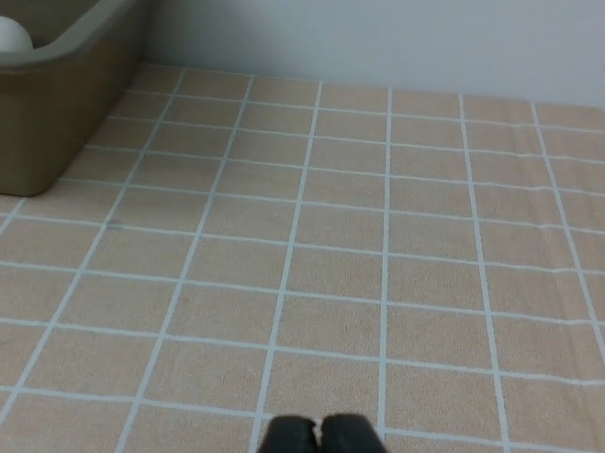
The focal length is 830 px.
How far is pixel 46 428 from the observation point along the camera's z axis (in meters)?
0.312

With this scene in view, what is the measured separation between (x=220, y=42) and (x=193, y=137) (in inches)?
4.24

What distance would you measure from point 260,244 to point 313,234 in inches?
1.16

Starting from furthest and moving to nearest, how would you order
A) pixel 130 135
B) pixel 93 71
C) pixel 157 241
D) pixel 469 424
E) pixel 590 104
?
pixel 590 104
pixel 130 135
pixel 93 71
pixel 157 241
pixel 469 424

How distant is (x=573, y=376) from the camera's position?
35.2 centimetres

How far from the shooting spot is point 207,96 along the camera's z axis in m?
0.560

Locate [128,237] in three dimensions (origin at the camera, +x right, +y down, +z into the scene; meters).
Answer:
(-0.087, 0.006, 0.419)

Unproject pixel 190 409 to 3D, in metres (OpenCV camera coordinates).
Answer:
(-0.044, 0.072, 0.324)

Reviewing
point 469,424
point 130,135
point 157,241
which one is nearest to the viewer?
point 469,424

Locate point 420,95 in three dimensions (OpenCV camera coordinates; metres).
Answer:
(0.082, -0.090, 0.580)

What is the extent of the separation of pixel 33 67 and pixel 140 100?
0.181 meters

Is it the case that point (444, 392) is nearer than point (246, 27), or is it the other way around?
point (444, 392)

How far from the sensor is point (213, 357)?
1.149 feet

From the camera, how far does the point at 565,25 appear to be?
55.0cm

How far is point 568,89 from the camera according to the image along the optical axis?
57.4cm

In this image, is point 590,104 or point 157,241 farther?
point 590,104

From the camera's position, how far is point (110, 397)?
32.7 centimetres

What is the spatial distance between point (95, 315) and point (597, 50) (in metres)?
0.376

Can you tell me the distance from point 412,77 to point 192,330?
294 mm

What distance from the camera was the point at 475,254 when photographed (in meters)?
0.424

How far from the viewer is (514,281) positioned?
40.6cm

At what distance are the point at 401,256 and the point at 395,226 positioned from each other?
26mm
